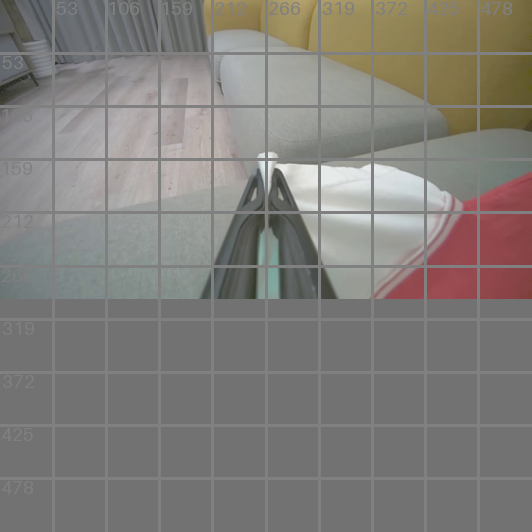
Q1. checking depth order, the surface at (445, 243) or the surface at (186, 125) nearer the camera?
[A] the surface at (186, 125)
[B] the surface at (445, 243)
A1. B

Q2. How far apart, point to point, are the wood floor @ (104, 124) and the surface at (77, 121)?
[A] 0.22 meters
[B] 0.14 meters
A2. A

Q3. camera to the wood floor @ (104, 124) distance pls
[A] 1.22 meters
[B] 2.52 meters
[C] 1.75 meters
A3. A

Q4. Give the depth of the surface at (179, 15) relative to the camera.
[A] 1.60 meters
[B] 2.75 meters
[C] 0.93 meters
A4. B

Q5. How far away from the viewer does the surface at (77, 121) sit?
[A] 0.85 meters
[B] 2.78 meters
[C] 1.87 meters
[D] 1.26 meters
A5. D

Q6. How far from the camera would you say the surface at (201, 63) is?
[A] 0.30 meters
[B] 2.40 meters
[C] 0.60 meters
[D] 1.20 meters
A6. B

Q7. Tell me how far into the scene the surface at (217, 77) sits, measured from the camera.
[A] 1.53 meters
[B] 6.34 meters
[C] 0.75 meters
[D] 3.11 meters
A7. A

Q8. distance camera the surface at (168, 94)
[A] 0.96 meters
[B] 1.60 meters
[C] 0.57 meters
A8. B

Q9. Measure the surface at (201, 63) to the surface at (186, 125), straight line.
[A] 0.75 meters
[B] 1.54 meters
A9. B

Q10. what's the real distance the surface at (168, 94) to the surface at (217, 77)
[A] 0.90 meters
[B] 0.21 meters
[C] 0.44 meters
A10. C

